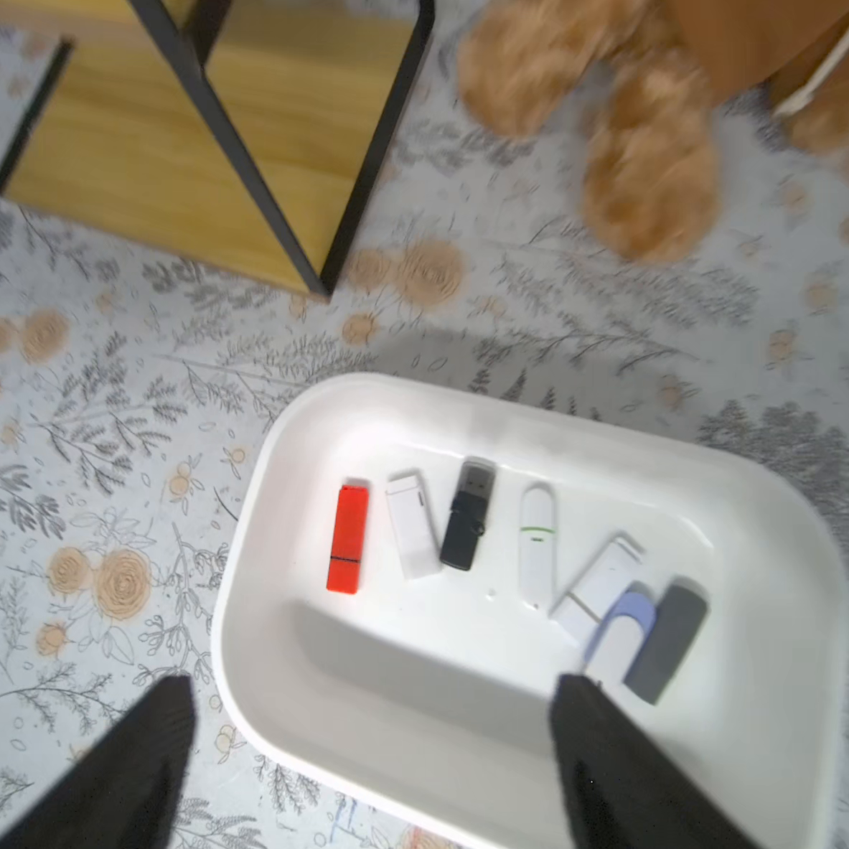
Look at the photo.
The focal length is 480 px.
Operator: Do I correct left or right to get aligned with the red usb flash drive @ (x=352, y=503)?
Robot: Left
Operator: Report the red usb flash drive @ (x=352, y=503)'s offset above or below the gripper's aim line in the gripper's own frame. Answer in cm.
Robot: Down 7.6 cm
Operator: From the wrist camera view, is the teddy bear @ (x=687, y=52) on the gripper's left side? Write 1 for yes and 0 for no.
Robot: 0
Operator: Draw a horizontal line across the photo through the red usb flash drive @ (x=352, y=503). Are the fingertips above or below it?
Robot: Below
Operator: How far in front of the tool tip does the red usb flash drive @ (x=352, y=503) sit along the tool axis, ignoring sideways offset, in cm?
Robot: ~17.2 cm
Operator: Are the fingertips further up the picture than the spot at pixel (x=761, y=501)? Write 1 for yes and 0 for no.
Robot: 0
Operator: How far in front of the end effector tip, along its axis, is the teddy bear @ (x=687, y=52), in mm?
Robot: ~256 mm
